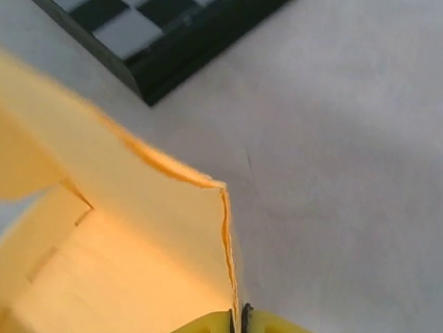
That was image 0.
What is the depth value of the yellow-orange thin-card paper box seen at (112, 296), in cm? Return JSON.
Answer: {"answer_cm": 26.0}
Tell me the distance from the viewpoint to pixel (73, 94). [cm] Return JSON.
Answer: {"answer_cm": 34.9}
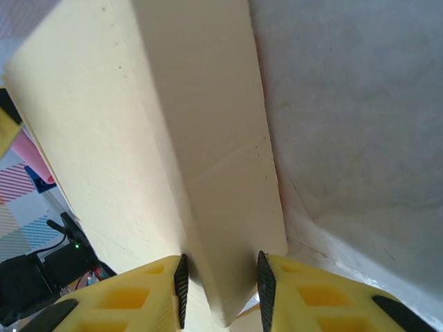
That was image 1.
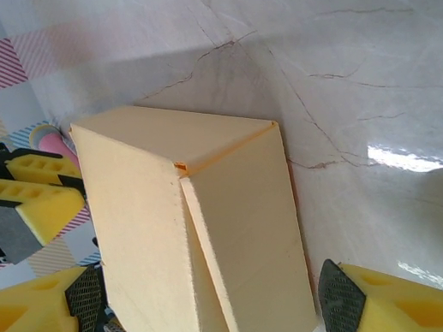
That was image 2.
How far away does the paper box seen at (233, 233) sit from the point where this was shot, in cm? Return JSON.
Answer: {"answer_cm": 11.4}
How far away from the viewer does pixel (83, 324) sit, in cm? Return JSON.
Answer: {"answer_cm": 8.3}
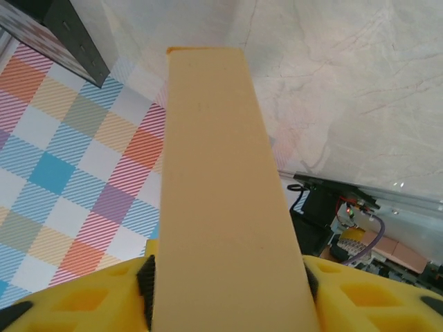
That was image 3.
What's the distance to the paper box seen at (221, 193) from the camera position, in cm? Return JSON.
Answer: {"answer_cm": 8.8}
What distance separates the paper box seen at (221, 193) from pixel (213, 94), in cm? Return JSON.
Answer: {"answer_cm": 4.9}
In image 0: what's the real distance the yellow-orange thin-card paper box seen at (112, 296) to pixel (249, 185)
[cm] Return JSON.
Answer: {"answer_cm": 11.8}
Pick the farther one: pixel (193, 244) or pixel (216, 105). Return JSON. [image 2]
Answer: {"answer": "pixel (216, 105)"}
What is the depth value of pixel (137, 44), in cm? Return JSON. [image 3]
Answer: {"answer_cm": 31.6}
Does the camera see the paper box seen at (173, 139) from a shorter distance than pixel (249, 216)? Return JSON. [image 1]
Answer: {"answer": true}
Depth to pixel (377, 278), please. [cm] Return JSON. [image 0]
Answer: {"answer_cm": 24.8}
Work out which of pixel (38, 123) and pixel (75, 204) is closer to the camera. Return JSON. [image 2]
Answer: {"answer": "pixel (75, 204)"}
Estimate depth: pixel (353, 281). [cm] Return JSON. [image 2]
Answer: {"answer_cm": 7.9}
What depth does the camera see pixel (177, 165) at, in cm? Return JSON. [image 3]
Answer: {"answer_cm": 9.4}
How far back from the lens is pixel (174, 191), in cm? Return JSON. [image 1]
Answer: {"answer_cm": 7.5}
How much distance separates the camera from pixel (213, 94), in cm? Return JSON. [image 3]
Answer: {"answer_cm": 11.6}
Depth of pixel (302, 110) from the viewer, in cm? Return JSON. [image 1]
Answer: {"answer_cm": 8.3}
